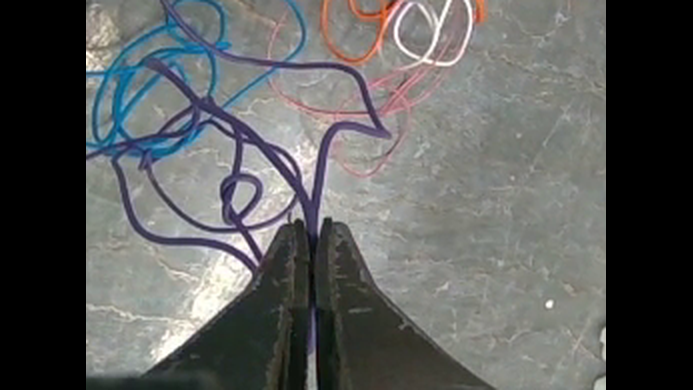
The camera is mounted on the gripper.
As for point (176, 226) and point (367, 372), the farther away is point (176, 226).
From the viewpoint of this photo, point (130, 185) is 33.3 cm away.
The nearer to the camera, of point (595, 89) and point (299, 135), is point (299, 135).
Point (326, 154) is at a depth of 37.4 cm.
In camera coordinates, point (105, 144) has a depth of 32.0 cm.
